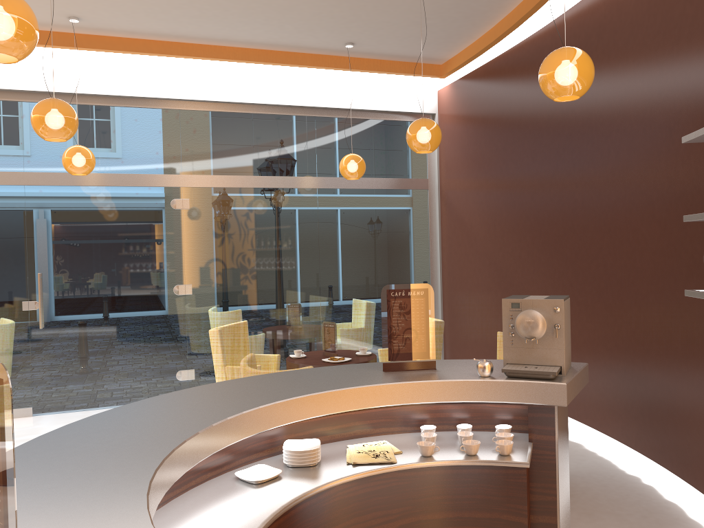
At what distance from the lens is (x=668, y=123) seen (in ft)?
13.5

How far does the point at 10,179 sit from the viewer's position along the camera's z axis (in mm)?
6510

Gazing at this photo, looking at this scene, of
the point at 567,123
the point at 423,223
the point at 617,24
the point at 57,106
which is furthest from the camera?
the point at 423,223

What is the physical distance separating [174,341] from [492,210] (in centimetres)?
396

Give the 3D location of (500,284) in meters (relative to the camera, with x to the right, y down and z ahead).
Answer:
(1.66, 0.23, 6.80)

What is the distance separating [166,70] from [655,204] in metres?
5.33

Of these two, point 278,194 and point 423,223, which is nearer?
point 278,194

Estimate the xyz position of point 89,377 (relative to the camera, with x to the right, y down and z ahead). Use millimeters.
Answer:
(-2928, 1259, 6789)

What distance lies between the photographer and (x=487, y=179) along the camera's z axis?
23.0ft

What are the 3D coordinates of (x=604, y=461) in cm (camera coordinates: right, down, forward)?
(196, 154, 474)

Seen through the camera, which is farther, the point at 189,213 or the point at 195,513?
the point at 189,213

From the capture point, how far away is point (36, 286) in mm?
6607

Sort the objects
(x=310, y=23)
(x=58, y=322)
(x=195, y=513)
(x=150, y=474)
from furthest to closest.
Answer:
(x=58, y=322) → (x=310, y=23) → (x=195, y=513) → (x=150, y=474)

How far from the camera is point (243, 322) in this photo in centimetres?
619

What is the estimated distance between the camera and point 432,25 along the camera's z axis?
6.30 meters

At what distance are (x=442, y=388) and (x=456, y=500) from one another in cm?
46

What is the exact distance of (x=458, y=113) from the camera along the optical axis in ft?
24.9

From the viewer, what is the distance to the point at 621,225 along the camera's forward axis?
477 cm

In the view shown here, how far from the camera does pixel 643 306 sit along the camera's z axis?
4510mm

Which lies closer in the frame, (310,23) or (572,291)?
(572,291)

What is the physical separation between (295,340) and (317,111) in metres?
2.88

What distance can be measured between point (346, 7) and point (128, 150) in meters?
2.97

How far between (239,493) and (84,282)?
529 cm
